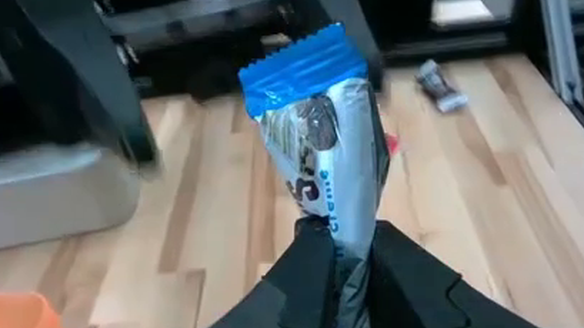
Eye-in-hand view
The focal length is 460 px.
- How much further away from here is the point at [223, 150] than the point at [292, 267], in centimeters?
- Roughly 41.8cm
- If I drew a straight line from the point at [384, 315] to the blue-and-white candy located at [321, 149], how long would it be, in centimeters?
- Roughly 3.6cm
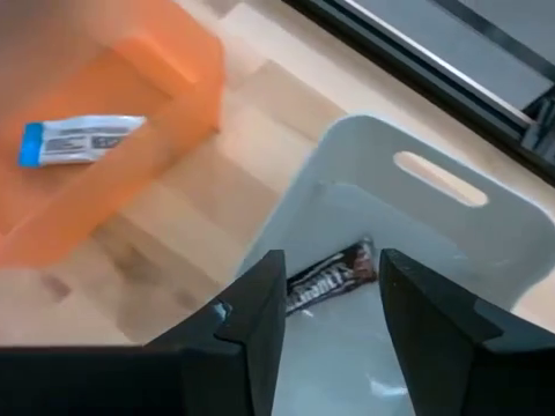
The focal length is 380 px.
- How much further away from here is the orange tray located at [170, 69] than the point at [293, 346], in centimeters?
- Roughly 6.2cm
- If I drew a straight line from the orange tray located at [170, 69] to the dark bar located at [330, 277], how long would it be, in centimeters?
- Roughly 20.0cm
